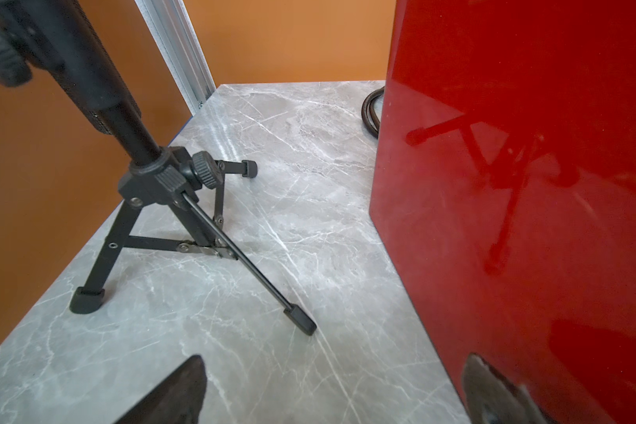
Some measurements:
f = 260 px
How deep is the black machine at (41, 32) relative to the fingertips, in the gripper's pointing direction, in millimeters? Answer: around 49 mm
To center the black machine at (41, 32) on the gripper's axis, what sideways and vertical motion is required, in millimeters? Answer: 104 mm to the left and 101 mm up
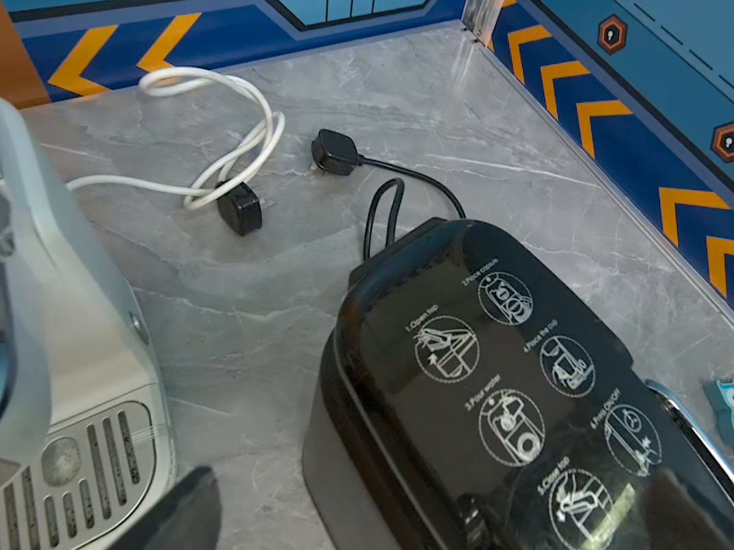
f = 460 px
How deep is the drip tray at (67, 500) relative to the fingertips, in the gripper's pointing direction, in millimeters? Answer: around 124 mm
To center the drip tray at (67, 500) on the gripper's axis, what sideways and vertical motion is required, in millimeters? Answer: 230 mm to the left and 185 mm down
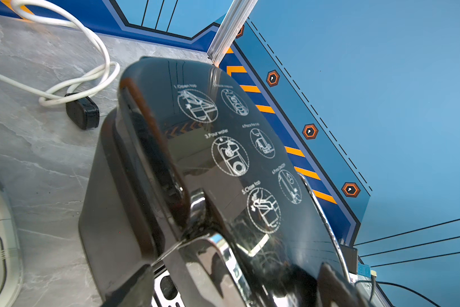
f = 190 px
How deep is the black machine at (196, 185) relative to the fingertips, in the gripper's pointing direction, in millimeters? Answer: around 11 mm
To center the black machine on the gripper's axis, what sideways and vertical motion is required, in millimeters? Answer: 18 mm to the left and 42 mm up
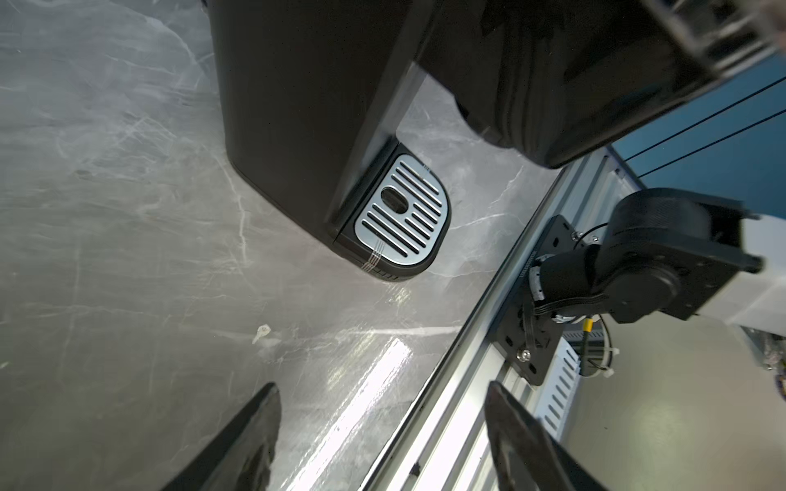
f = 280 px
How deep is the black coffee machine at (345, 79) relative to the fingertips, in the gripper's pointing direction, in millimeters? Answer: around 64 mm
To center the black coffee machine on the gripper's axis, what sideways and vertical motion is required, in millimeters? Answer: 16 mm to the left and 93 mm up
